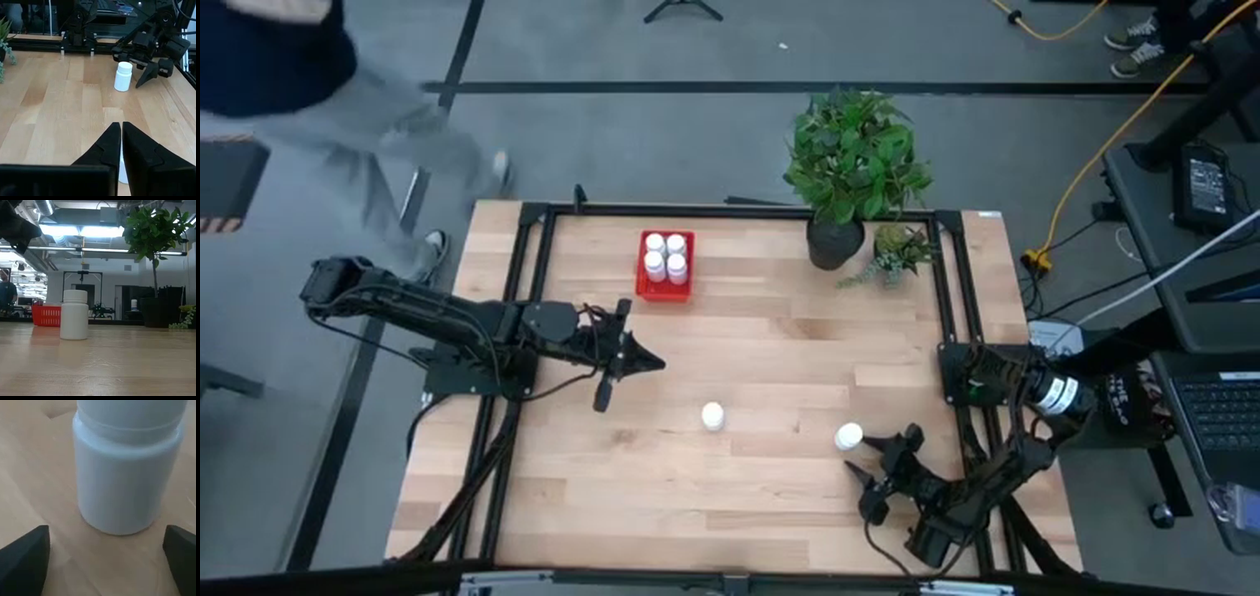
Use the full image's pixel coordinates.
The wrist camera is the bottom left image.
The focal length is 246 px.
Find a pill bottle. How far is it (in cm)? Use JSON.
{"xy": [130, 447], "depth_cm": 8.1}
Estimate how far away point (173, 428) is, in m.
0.081
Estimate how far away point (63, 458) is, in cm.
17.0
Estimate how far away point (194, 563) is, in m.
0.086
